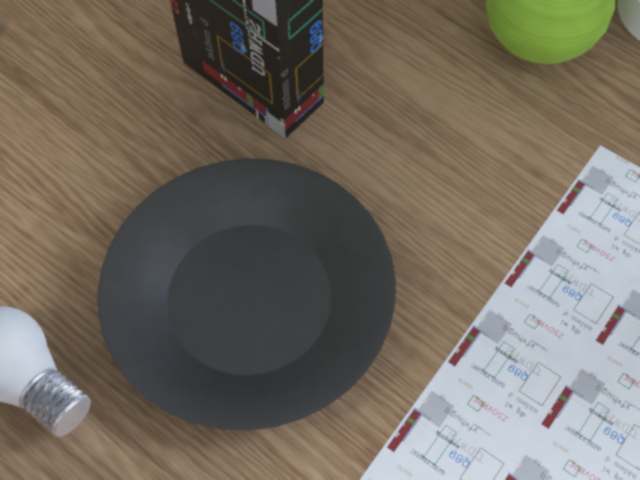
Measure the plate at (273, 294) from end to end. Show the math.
Real size ≈ 16.3 cm
Endpoints: (97, 294), (395, 294)
Size in the image = 395 - 97 = 298 px
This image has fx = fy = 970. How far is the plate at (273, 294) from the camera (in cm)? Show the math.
Distance = focal length × real size / size in the image = 970 × 16.3 / 298 = 53.1 cm
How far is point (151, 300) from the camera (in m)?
0.543
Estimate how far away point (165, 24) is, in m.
0.644
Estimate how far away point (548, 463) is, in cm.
50.7
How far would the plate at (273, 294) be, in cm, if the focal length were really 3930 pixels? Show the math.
Distance = focal length × real size / size in the image = 3930 × 16.3 / 298 = 215.0 cm
